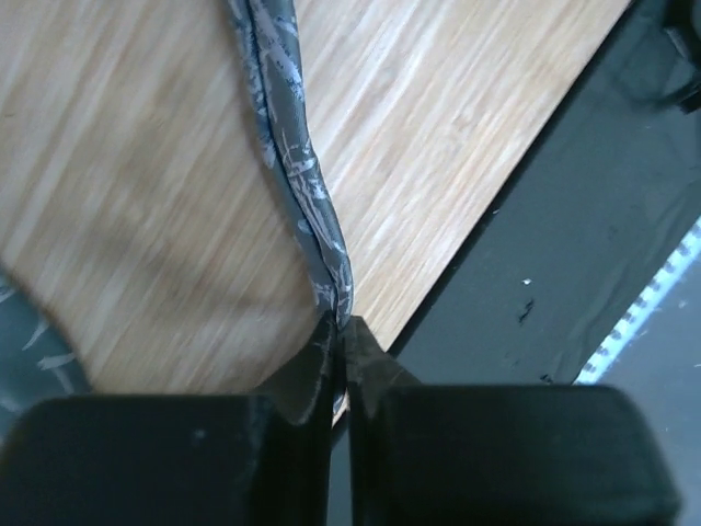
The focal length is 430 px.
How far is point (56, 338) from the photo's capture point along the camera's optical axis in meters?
0.130

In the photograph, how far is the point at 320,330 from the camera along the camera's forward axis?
4.68 inches

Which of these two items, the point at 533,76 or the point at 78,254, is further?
the point at 533,76

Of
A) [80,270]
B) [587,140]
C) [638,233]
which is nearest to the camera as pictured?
[80,270]

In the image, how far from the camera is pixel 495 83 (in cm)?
15.0

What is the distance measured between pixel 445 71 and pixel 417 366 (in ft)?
0.386

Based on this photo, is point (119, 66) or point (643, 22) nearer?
point (119, 66)

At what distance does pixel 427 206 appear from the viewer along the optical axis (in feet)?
0.524

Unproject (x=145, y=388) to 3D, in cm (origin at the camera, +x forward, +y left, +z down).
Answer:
(15.0, 7.2, 4.3)

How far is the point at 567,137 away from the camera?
0.167 metres

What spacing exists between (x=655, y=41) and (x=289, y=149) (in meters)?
0.148

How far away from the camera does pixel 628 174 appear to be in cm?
18.3

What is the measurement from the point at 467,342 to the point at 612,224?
0.277ft

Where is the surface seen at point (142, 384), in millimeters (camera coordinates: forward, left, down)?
(149, 73, 41)

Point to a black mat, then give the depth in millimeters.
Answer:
(570, 219), 182 millimeters

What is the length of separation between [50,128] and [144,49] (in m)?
0.032

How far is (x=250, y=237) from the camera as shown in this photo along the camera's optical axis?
0.463ft

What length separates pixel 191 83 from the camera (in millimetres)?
118
